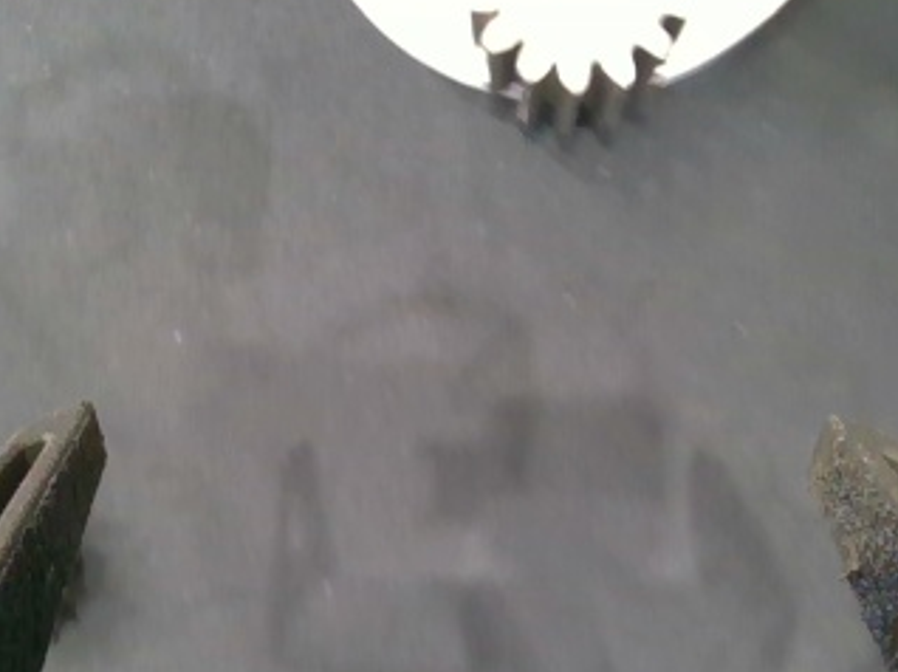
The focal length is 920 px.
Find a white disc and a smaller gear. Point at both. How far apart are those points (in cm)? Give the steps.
White disc: pixel (410, 12), depth ≈ 22.9 cm
Smaller gear: pixel (580, 26), depth ≈ 22.3 cm
Offset in the image plane ≈ 4.2 cm
Depth offset = 22.9 − 22.3 = 0.6 cm
Distance = √(offset in the image plane² + depth offset²) = √(4.2² + 0.6²) = 4.2 cm
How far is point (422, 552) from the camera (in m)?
0.242
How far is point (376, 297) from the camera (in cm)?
24.0
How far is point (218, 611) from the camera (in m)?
0.248
